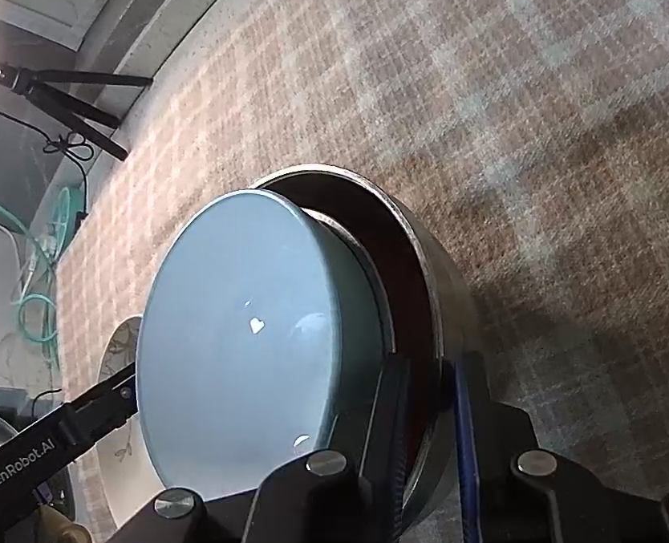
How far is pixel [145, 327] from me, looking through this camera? 196mm.
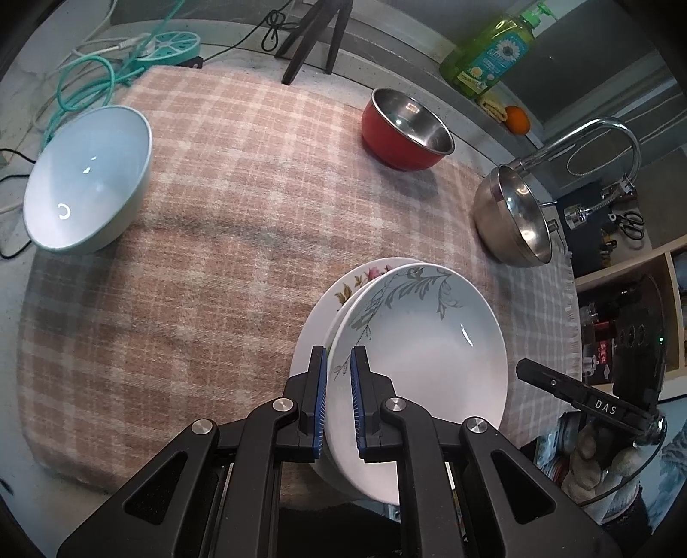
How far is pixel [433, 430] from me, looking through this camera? 63mm.
